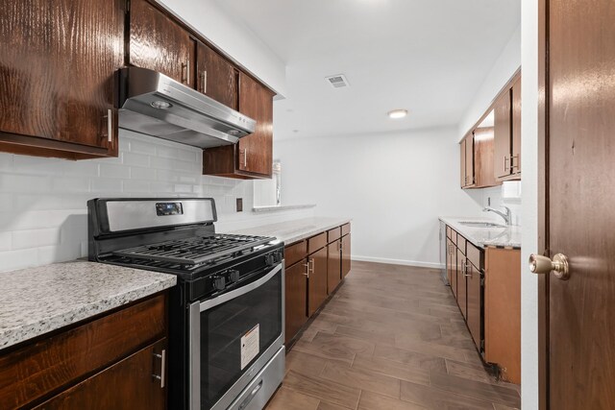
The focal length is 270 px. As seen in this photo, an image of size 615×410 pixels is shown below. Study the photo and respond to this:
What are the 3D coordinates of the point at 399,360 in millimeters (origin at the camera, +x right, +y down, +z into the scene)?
(682, 1157, 1971)

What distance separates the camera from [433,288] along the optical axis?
11.6ft

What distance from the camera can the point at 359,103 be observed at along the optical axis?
351 centimetres

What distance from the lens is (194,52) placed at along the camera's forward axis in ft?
5.21

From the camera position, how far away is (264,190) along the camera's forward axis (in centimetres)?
591

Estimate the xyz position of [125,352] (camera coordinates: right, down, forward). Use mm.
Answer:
(-577, 469, 839)

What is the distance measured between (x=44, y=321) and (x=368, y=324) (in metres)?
2.41

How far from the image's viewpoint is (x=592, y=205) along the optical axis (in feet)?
1.90

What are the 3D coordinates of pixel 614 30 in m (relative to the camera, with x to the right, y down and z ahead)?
(0.60, -0.34, 0.52)

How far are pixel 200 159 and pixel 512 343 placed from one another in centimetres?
251

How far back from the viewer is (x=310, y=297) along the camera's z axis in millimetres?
2338

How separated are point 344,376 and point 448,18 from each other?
257 centimetres

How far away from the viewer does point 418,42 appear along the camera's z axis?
2.14 metres

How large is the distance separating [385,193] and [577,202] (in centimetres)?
440

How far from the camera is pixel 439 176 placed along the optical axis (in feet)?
15.1

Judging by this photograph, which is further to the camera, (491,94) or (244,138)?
(491,94)

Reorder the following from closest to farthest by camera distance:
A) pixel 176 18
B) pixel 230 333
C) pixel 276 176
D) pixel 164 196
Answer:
1. pixel 230 333
2. pixel 176 18
3. pixel 164 196
4. pixel 276 176

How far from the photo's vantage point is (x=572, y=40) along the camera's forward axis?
65cm

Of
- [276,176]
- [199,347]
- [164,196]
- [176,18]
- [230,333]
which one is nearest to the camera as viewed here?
[199,347]

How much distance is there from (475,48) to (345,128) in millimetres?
2611

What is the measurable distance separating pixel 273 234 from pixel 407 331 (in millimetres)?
1517

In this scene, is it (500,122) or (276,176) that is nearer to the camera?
(500,122)

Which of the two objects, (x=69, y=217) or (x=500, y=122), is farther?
(x=500, y=122)
